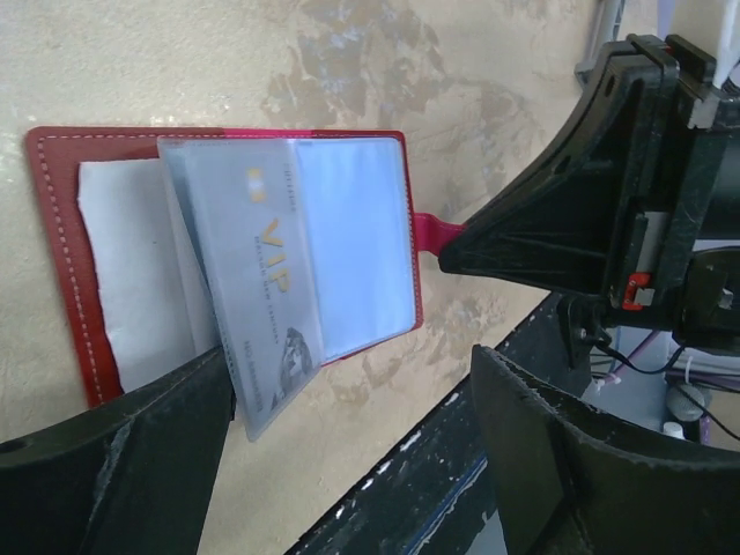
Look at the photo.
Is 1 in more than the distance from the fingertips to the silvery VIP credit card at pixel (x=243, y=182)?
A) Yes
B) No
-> B
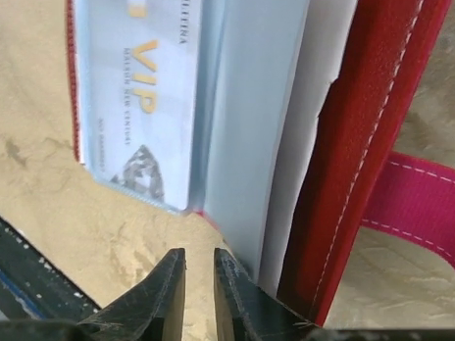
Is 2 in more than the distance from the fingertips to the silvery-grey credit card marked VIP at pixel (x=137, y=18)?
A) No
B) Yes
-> A
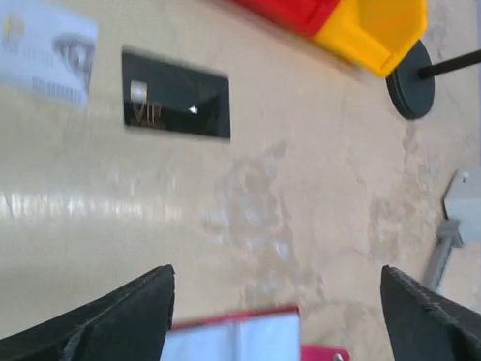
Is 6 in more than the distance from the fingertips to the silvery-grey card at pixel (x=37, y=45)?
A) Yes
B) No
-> B
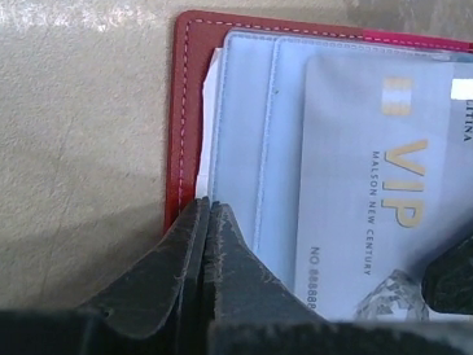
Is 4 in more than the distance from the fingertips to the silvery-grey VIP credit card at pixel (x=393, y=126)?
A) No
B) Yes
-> B
